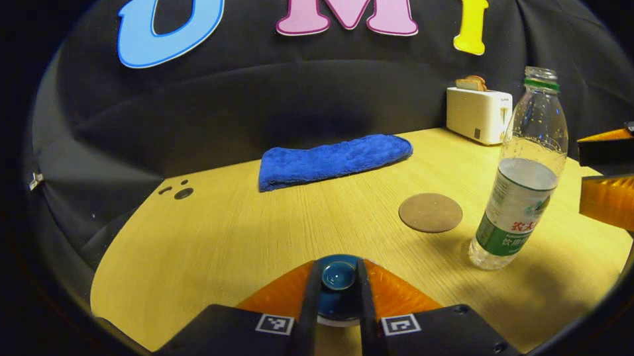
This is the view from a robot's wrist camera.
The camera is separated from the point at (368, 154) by 450 millimeters.
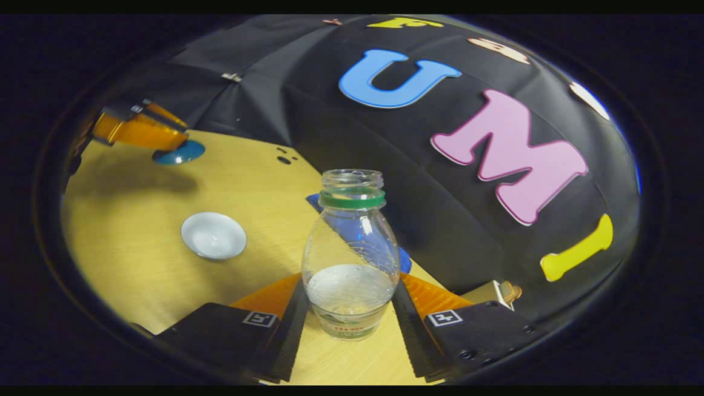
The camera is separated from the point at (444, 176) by 558 millimeters.
